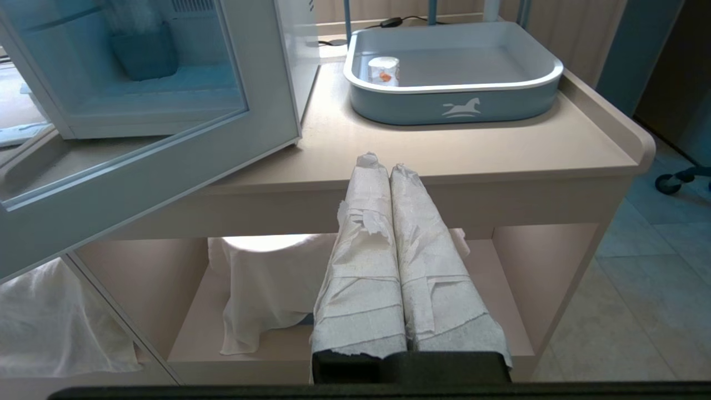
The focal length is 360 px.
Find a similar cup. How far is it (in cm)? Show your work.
Position in the image: (384, 70)
Edges: (369, 71), (398, 71)
Span in pixels = 398 − 369 = 29 px
True span ≈ 4.7 cm
Depth = focal length × true span / span in pixels = 360 × 4.7 / 29 = 58.3 cm
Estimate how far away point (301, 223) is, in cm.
51.0
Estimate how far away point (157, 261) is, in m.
0.789
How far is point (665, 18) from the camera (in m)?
1.582
